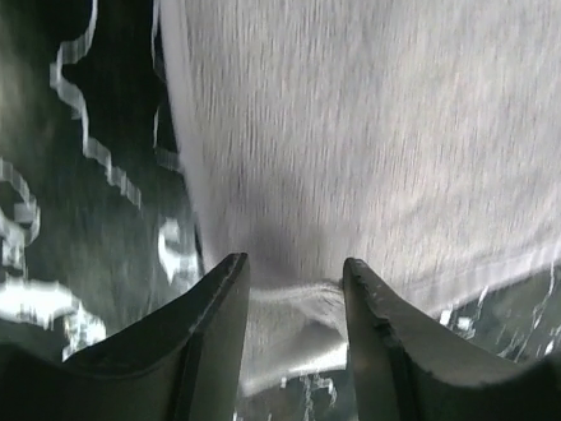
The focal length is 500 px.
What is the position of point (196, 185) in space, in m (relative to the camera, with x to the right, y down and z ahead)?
(-0.025, -0.008, 0.153)

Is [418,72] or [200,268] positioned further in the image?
[200,268]

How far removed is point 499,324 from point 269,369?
18.0 centimetres

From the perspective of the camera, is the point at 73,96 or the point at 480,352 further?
the point at 73,96

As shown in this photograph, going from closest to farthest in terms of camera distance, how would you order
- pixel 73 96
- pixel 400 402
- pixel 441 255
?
1. pixel 400 402
2. pixel 73 96
3. pixel 441 255

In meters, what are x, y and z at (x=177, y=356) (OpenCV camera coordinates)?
(-0.015, 0.021, 0.073)

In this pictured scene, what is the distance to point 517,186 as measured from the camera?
205 mm

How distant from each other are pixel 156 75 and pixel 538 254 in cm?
20.3

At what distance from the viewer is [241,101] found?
141mm

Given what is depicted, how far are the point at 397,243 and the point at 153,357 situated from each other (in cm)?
14.1

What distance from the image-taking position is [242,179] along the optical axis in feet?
0.51

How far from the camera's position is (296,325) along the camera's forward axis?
178mm

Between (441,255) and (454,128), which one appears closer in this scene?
(454,128)

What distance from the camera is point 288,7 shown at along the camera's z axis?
12.9 centimetres

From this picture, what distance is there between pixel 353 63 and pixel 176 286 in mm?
97

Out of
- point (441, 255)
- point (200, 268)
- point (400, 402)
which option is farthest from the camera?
point (441, 255)

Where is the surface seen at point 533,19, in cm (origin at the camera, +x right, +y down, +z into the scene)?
(8.4, -6.3, 15.8)

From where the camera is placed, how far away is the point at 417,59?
15.2cm

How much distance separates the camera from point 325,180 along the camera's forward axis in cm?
16.6

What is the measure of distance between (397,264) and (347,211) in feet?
0.14

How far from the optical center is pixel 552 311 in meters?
0.32

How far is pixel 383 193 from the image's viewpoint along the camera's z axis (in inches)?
7.06

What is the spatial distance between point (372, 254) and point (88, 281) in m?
0.10
